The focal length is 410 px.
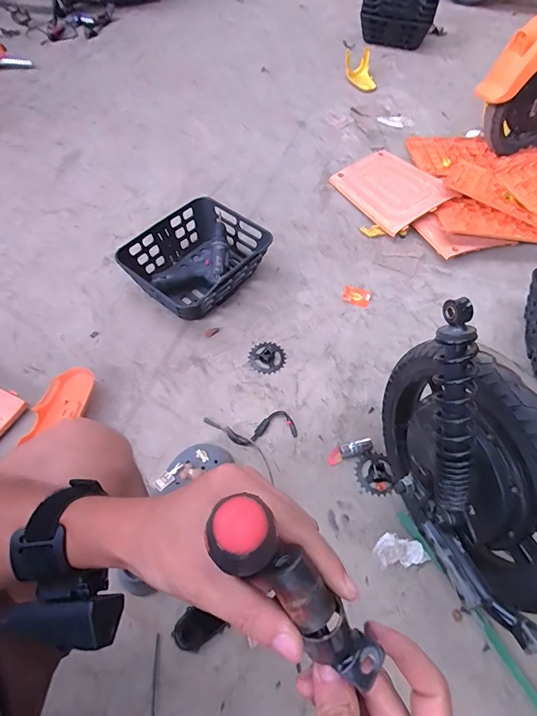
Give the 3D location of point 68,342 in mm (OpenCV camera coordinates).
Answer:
(-475, -37, 968)

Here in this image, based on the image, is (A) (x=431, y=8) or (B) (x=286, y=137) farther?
(A) (x=431, y=8)

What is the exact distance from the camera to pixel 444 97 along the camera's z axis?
1.822 metres

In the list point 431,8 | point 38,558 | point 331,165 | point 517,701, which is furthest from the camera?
point 431,8

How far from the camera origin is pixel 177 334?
1.009 meters

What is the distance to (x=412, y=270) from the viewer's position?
3.838ft

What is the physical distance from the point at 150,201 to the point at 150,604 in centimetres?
110.0

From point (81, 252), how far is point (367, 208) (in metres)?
0.868

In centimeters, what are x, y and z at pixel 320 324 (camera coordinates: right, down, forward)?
(13.4, -8.8, 105.5)

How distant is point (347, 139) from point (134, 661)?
166.5 centimetres

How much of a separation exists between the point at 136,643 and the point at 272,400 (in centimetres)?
50.6

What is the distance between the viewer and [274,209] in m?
1.268

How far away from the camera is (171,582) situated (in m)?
0.216

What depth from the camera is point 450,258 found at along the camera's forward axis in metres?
1.181

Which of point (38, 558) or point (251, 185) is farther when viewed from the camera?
point (251, 185)

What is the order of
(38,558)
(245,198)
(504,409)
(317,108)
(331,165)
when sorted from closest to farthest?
(38,558) → (504,409) → (245,198) → (331,165) → (317,108)

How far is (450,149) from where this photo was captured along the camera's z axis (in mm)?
1508

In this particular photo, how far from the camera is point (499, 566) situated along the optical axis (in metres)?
0.574

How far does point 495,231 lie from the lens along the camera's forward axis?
117.5 centimetres

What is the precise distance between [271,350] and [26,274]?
675mm

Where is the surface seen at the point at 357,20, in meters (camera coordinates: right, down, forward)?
(0.466, -1.772, 2.142)

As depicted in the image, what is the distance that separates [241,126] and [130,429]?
1.203 m
